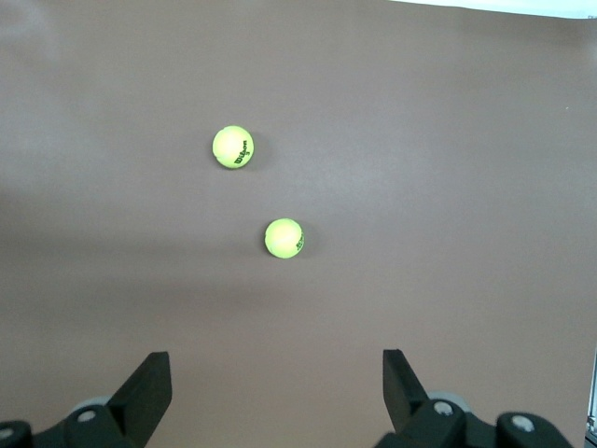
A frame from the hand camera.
[INFO] the tennis ball at x=233, y=142 width (real): 6.5 centimetres
[INFO] the tennis ball at x=233, y=142 depth estimate: 58.1 centimetres
